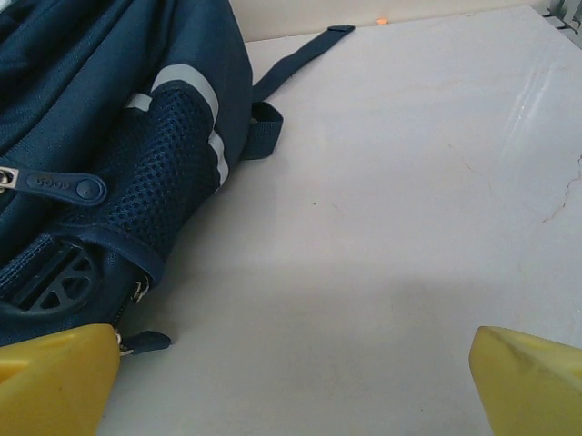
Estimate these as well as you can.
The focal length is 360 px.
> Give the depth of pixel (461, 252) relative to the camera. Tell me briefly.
18.6 cm from the camera.
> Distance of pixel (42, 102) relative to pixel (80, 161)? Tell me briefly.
Looks like 2.9 cm.
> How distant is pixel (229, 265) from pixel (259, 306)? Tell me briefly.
~3.1 cm
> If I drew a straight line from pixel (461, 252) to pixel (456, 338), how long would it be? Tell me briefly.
~4.7 cm
